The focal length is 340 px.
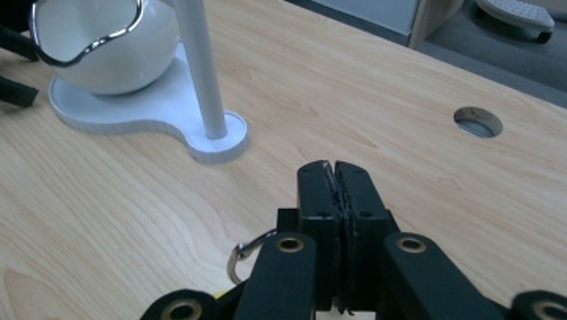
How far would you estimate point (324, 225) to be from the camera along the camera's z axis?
0.078 metres

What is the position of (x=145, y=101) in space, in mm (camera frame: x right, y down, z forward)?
(-142, -61, 360)

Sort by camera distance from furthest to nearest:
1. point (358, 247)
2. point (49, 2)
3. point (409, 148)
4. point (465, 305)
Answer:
point (49, 2)
point (409, 148)
point (358, 247)
point (465, 305)

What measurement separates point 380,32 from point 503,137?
4.633 feet

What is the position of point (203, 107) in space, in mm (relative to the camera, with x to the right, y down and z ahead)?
(-67, -44, 292)

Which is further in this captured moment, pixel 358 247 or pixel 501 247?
pixel 501 247

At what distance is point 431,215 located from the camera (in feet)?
0.896

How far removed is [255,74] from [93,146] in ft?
0.622

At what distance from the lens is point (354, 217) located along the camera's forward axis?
7.9 centimetres

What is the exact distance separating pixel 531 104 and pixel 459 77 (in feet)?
0.271

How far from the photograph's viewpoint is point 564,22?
1729 millimetres

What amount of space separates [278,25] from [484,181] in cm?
34.3

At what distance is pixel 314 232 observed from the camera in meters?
0.078

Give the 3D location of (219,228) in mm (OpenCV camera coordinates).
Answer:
(-51, 54, 272)

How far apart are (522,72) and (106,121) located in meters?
1.658

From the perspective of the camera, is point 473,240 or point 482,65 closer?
point 473,240

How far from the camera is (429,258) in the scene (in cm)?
6.4

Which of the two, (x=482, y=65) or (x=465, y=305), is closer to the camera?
(x=465, y=305)

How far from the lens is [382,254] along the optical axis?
2.75 inches

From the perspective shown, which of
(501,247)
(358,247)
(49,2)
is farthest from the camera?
(49,2)

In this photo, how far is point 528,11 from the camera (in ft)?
5.186

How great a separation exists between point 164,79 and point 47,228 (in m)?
0.190

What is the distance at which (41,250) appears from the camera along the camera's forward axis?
26.3 centimetres
